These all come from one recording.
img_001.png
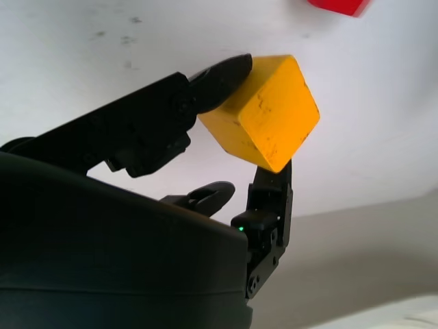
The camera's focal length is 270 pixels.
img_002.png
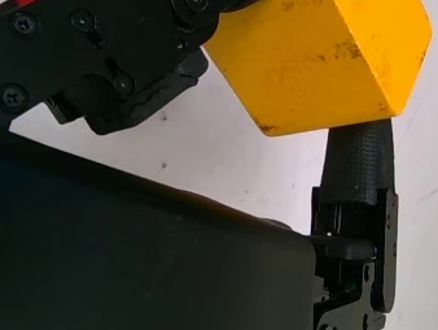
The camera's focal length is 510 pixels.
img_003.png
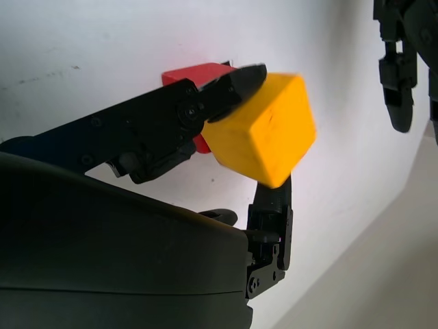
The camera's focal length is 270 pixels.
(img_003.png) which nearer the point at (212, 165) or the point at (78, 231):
The point at (78, 231)
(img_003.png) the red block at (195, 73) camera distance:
20cm
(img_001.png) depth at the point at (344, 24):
26cm
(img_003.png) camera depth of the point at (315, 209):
48cm
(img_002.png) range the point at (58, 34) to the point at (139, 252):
4cm
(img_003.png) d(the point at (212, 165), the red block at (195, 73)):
10cm
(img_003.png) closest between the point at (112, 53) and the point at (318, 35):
The point at (112, 53)
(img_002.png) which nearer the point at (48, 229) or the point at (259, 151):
The point at (48, 229)
